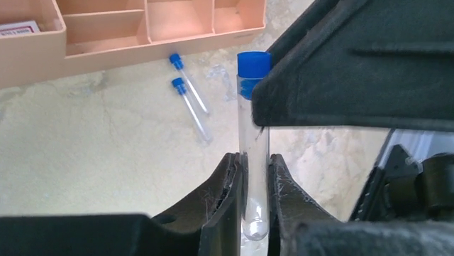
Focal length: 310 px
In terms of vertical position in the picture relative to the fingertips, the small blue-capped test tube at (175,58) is further up.
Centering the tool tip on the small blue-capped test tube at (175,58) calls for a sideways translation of 110 millimetres left.
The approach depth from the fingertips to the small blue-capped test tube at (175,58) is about 212 millimetres.
